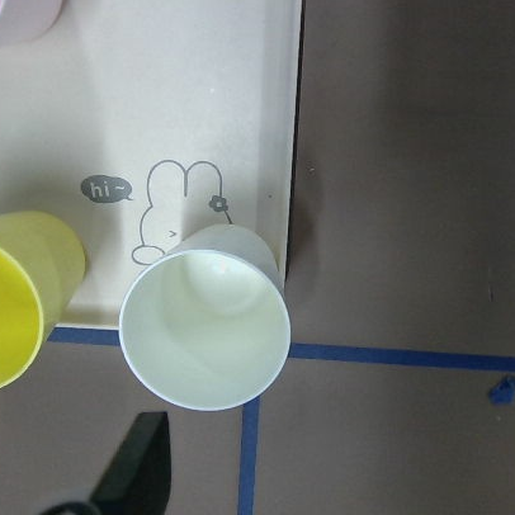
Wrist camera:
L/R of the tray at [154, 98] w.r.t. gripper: left
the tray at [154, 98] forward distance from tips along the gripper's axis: 17.0 cm
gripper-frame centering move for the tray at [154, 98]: left 9.7 cm; up 10.1 cm
